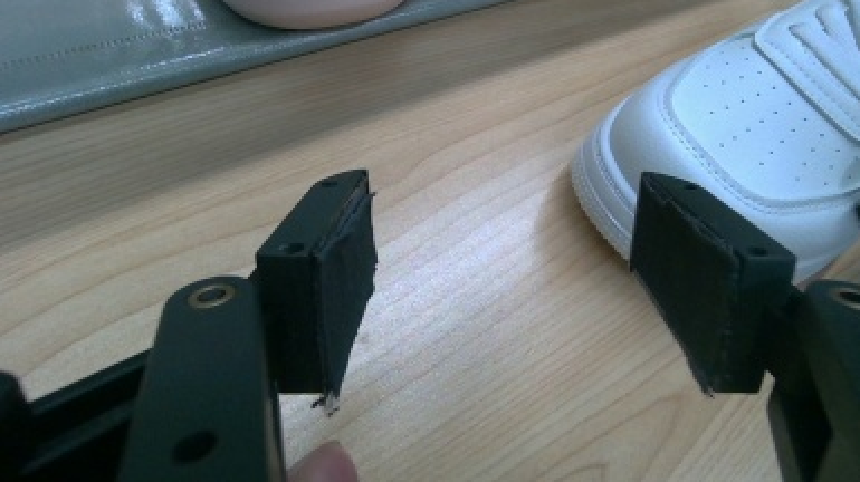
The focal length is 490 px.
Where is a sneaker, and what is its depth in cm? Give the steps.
Pixel: (778, 117)
Endpoints: (738, 34), (859, 235)
Apparent size = √((859 − 738)² + (235 − 34)²) = 235 px
True size ≈ 8.7 cm
Distance = focal length × true size ÷ apparent size = 490 × 8.7 ÷ 235 = 18.1 cm
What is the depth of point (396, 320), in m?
0.162
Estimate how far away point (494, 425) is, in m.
0.152
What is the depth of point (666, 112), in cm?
16.8
